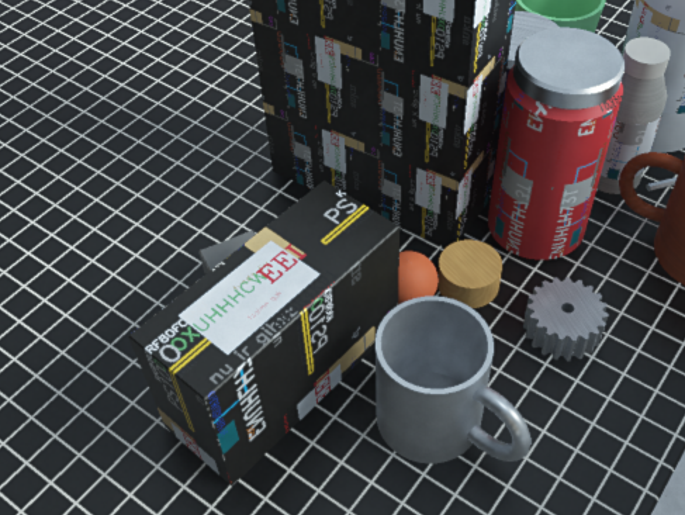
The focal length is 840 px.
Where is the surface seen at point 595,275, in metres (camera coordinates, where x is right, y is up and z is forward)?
(0.180, -0.012, 0.589)

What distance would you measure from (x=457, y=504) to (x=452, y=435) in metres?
0.042

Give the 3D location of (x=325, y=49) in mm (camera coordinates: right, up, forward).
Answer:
(-11, 134, 542)

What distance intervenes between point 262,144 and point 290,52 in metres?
0.140

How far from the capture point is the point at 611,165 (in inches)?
24.43

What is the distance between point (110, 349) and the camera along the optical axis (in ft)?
1.852

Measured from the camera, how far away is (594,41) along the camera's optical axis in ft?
1.681

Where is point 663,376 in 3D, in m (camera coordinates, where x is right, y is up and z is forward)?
(0.207, -0.077, 0.533)

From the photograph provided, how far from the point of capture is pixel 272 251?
1.584 ft

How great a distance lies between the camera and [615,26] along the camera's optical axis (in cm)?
78.1

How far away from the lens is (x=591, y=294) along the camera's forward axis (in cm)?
54.9

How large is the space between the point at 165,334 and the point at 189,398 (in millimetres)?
37

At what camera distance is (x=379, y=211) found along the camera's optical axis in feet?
2.053

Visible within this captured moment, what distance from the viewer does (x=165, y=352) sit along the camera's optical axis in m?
0.440

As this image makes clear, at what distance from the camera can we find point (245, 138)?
69.7 centimetres
